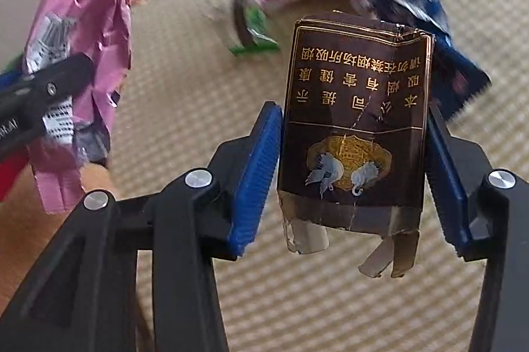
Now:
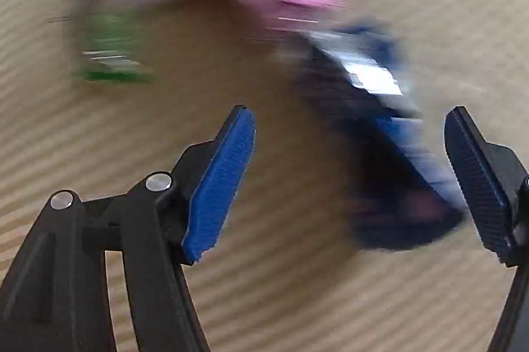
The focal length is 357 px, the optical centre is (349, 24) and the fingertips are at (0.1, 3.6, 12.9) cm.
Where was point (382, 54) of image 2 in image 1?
[432, 11]
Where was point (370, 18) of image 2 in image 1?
out of view
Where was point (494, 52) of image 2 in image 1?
[521, 5]
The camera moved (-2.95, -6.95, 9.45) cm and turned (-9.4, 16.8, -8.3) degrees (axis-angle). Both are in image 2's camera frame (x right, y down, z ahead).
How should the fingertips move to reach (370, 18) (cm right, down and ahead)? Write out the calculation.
In image 1: out of view, so can't triangulate
Depth ≈ 21.1 cm
Right of the camera = (x − centre x) × depth / focal length = (370 − 349) × 21.1 / 357 = 1.2 cm
Down from the camera = (y − centre y) × depth / focal length = (18 − 24) × 21.1 / 357 = -0.4 cm
From the fingertips = (right, down, depth) − fingertips = (1.2, -0.4, 21.1) − (0.1, 3.6, 12.9) = (1.1, -4.0, 8.2) cm
Between the fingers? no
